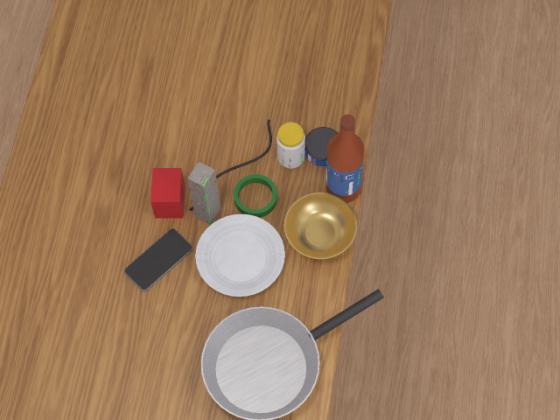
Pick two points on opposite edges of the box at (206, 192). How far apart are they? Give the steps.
Physical size: about 5.7 cm
Endpoints: (191, 196), (217, 190)
Size in pixels = sqrt((217 - 191)^2 + (196 - 190)^2) = 27 px
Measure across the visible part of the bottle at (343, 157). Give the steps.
Physical size: about 7.2 cm
Endpoints: (327, 156), (362, 160)
Size in pixels = sqrt((362 - 327)^2 + (160 - 156)^2) = 35 px
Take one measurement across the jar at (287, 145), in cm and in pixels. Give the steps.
Physical size: about 5.6 cm
Endpoints: (277, 145), (304, 145)
Size in pixels = 304 - 277 = 27 px
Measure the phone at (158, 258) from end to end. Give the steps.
Physical size: about 14.3 cm
Endpoints: (133, 281), (183, 237)
Size in pixels = sqrt((183 - 133)^2 + (281 - 237)^2) = 67 px
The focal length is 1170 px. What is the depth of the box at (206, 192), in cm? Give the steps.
Depth = focal length * physical size / size in pixels = 1170 * 5.7 / 27 = 247.0 cm
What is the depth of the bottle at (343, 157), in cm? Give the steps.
Depth = focal length * physical size / size in pixels = 1170 * 7.2 / 35 = 240.7 cm
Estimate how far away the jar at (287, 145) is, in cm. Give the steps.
Depth = focal length * physical size / size in pixels = 1170 * 5.6 / 27 = 242.7 cm
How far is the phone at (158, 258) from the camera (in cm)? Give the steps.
Depth = focal length * physical size / size in pixels = 1170 * 14.3 / 67 = 249.7 cm
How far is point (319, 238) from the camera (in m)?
2.530
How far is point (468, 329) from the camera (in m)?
3.389
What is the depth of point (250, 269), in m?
2.503
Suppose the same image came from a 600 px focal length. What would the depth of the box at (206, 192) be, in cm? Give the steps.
Depth = focal length * physical size / size in pixels = 600 * 5.7 / 27 = 126.7 cm
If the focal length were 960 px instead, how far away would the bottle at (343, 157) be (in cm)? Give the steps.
Depth = focal length * physical size / size in pixels = 960 * 7.2 / 35 = 197.5 cm
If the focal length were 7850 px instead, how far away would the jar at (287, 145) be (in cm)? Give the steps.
Depth = focal length * physical size / size in pixels = 7850 * 5.6 / 27 = 1628.1 cm
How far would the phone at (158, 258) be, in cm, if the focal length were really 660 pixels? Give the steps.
Depth = focal length * physical size / size in pixels = 660 * 14.3 / 67 = 140.9 cm
